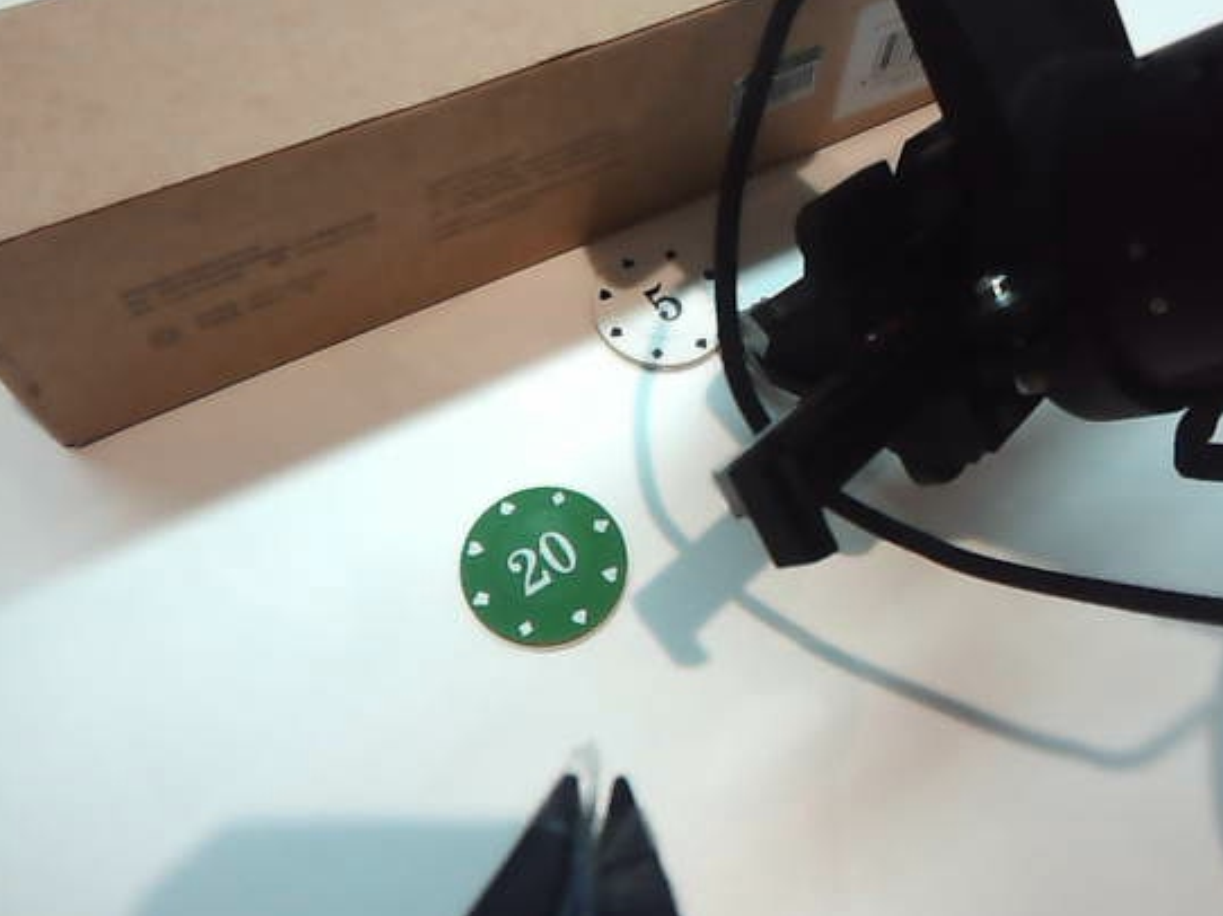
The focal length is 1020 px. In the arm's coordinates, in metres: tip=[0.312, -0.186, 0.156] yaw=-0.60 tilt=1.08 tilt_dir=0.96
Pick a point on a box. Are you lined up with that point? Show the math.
Box: pixel (289, 156)
Going straight down, the gripper lands: below the image
Gap right in the image ≈ -0.072 m
Gap up in the image ≈ 0.136 m
Image right, in the arm's axes = (cos(yaw), sin(yaw)) = (cos(-0.60), sin(-0.60)) = (0.825, -0.565)
Image up, in the arm's axes = (-sin(yaw), cos(yaw)) = (0.565, 0.825)
Move = gap right * image right + gap up * image up = -0.072 * (0.825, -0.565) + 0.136 * (0.565, 0.825) = (0.017, 0.153) m
Goal = tip + move = (0.312, -0.186) + (0.017, 0.153) = (0.329, -0.033) m
Distance to move = sqrt(0.017^2 + 0.153^2) = 0.154 m
Lined up (within 0.02 m)? 0.154 >= 0.02, so no
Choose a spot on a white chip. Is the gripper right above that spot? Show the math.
White chip: pixel (660, 305)
Going straight down, the gripper lands: below the image
Gap right in the image ≈ 0.003 m
Gap up in the image ≈ 0.155 m
Image right, in the arm's axes = (cos(yaw), sin(yaw)) = (cos(-0.60), sin(-0.60)) = (0.825, -0.565)
Image up, in the arm's axes = (-sin(yaw), cos(yaw)) = (0.565, 0.825)
Move = gap right * image right + gap up * image up = 0.003 * (0.825, -0.565) + 0.155 * (0.565, 0.825) = (0.090, 0.126) m
Goal = tip + move = (0.312, -0.186) + (0.090, 0.126) = (0.402, -0.060) m
Distance to move = sqrt(0.090^2 + 0.126^2) = 0.155 m
Lined up (within 0.02 m)? 0.155 >= 0.02, so no
